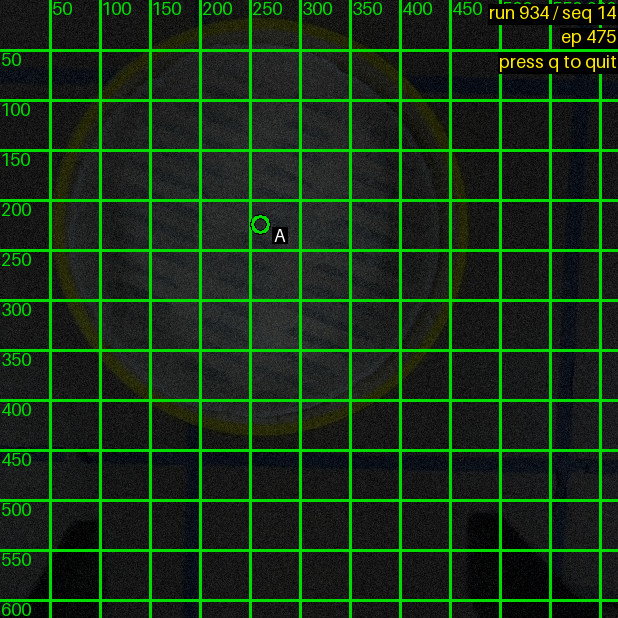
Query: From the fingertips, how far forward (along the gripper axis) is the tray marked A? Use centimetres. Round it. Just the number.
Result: 20
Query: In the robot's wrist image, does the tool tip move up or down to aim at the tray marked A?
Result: up
